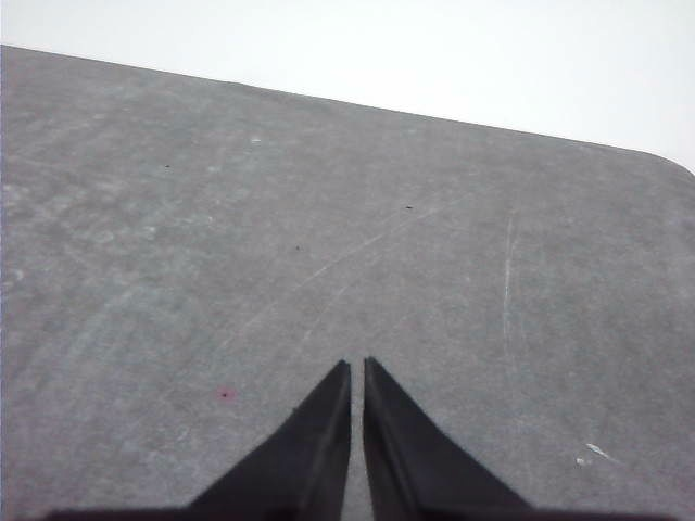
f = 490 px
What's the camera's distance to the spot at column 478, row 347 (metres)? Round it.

It's about 0.31 metres away.

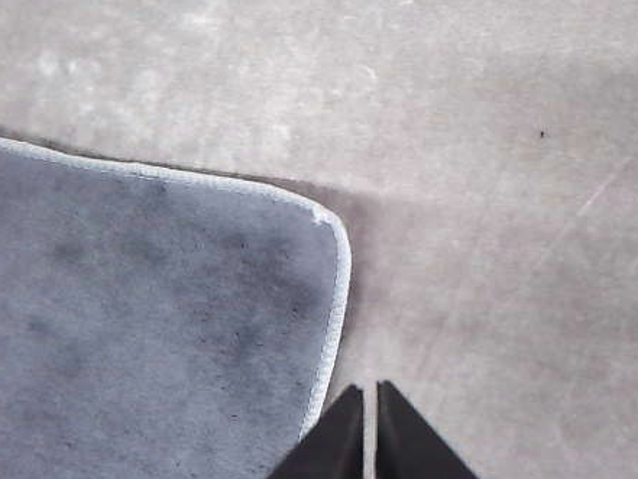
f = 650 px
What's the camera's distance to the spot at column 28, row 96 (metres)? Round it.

It's about 0.35 metres away.

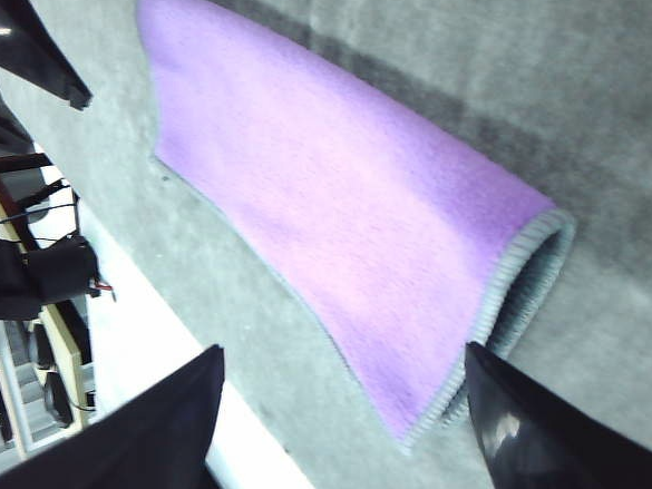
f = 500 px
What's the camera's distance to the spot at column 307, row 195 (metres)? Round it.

It's about 0.22 metres away.

